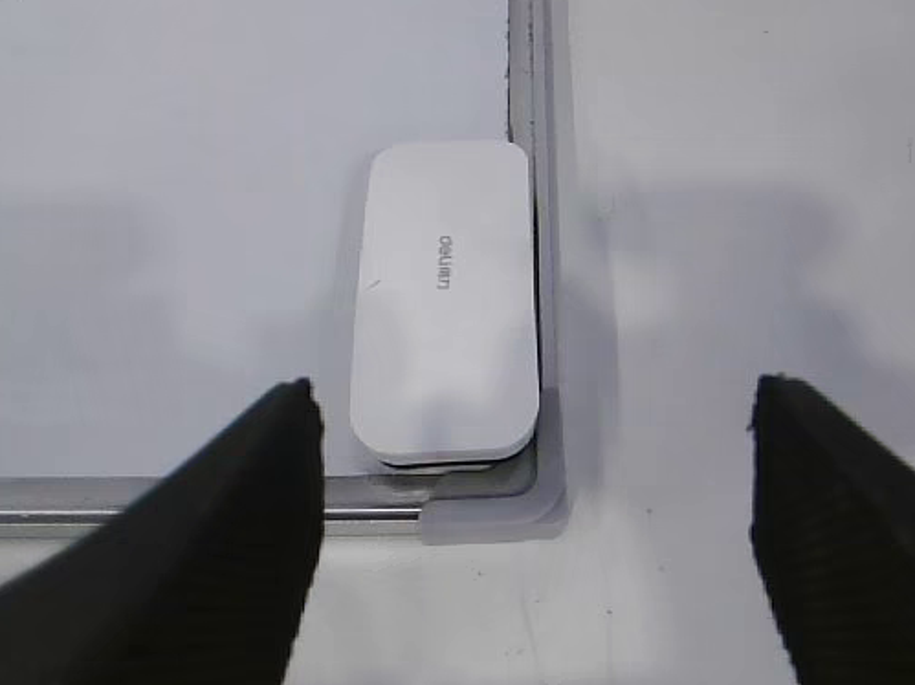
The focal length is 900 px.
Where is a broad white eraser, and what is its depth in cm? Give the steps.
Position in the image: (448, 343)
Opposite edges: (356, 303), (534, 303)
Size in the image = 534 - 356 = 178 px
True size: about 6.0 cm
Depth = focal length * true size / size in the image = 900 * 6.0 / 178 = 30.3 cm
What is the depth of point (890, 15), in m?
0.456
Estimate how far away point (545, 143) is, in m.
0.393
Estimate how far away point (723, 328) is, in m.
0.348
